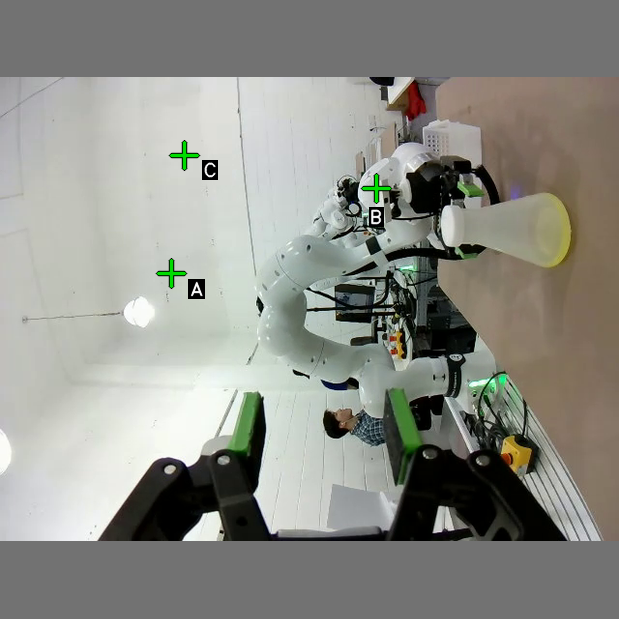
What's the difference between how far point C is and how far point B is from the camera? roughly 336.3 cm
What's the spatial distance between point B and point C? roughly 418.8 cm
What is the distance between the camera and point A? roughly 443.8 cm
